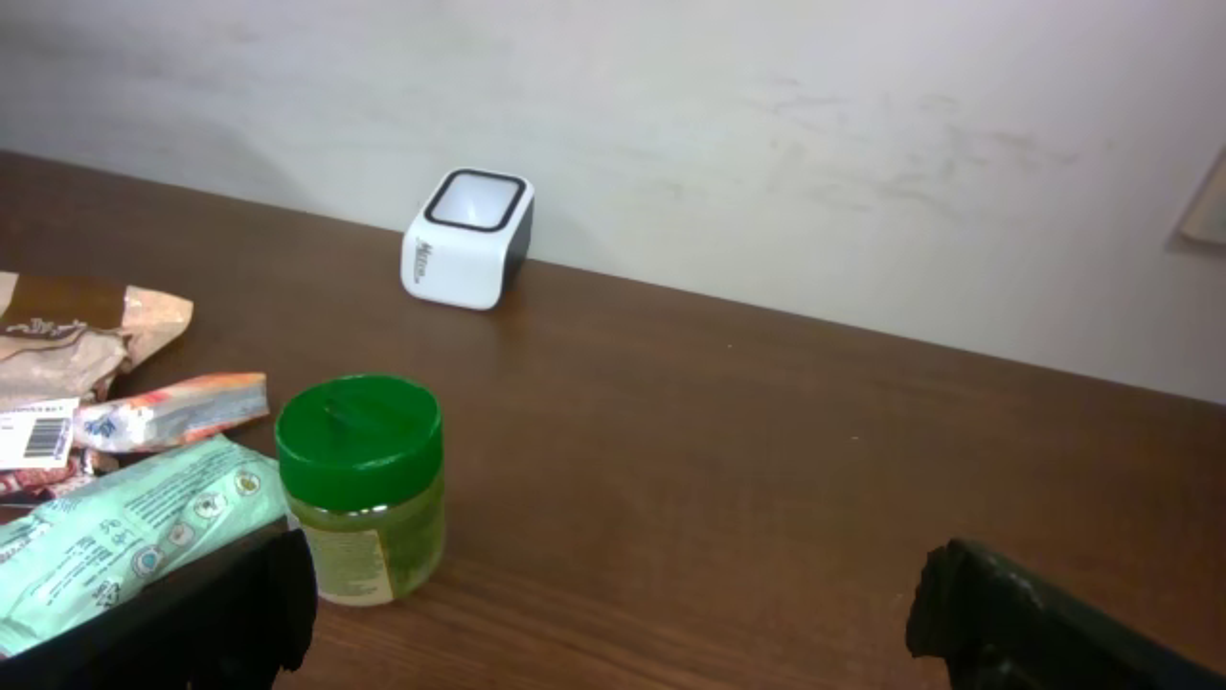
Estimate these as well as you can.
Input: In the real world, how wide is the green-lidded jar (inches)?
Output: 2.4
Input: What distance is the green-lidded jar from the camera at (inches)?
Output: 10.1
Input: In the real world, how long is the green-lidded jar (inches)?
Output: 3.9
